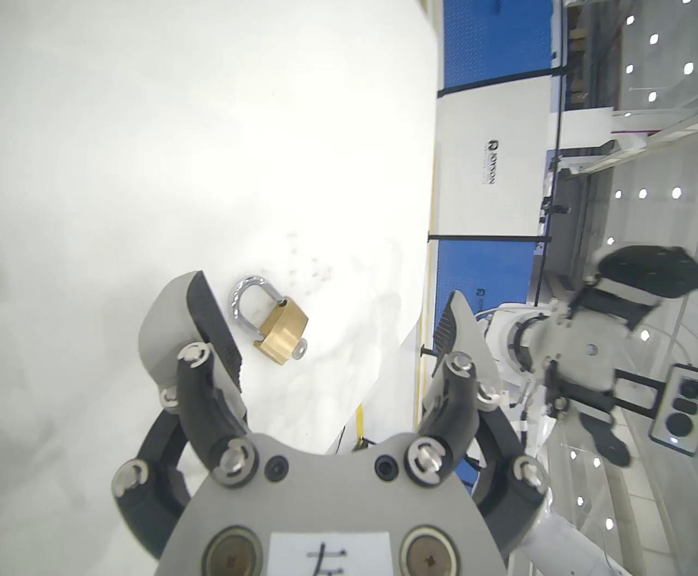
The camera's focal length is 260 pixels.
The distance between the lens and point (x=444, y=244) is 2.89 meters.
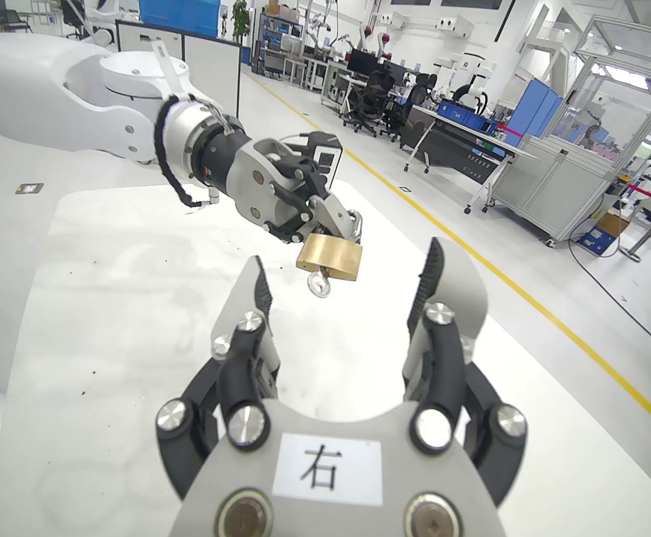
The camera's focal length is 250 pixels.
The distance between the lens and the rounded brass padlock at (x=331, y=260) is 0.19 meters.
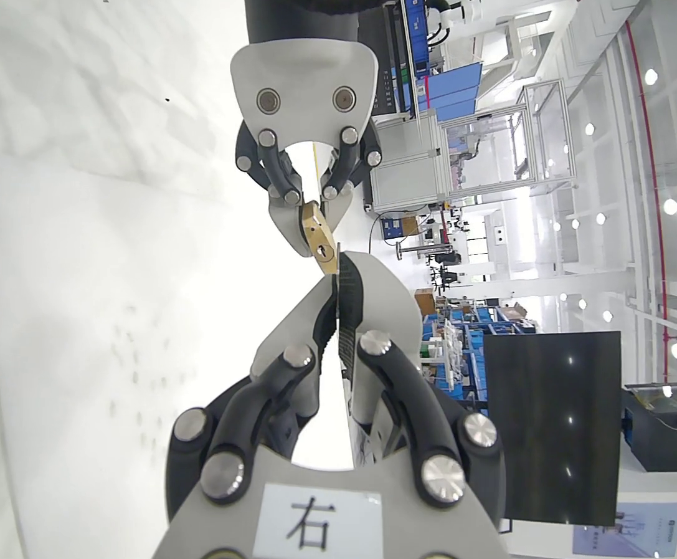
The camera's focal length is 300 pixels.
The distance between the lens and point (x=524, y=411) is 1.99 meters.
